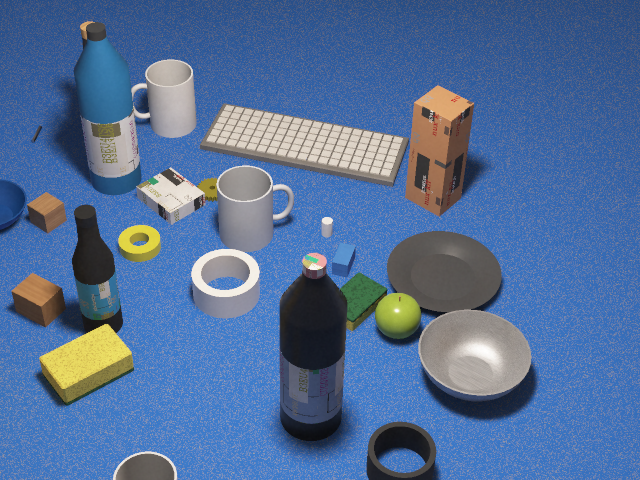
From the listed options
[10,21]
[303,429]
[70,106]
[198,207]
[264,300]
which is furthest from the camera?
[10,21]

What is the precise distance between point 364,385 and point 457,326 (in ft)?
0.562

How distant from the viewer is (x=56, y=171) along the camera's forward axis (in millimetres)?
1990

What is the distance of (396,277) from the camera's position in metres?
1.796

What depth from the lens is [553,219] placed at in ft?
6.316

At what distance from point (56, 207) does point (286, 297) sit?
23.27 inches

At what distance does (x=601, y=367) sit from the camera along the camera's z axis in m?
1.689

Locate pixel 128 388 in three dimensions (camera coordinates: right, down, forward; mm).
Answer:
(-279, 216, 1642)

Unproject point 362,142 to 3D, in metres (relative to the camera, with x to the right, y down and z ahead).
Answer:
(0.077, -0.176, 2.040)

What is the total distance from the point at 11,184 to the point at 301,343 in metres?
0.722

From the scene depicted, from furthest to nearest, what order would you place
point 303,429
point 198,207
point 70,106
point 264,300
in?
point 70,106, point 198,207, point 264,300, point 303,429

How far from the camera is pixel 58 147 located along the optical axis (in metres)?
2.039

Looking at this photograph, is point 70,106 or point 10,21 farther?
point 10,21

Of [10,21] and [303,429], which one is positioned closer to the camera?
[303,429]

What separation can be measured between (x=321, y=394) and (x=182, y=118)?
2.383 ft

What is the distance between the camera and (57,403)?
1619 millimetres

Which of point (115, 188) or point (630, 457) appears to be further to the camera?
point (115, 188)

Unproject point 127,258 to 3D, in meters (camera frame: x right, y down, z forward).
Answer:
(-0.313, 0.030, 1.832)

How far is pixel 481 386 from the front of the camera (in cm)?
165.2

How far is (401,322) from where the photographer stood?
167.8 centimetres

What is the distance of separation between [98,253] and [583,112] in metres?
1.013

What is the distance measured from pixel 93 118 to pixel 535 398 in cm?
82.9

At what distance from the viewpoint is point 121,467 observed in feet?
4.654
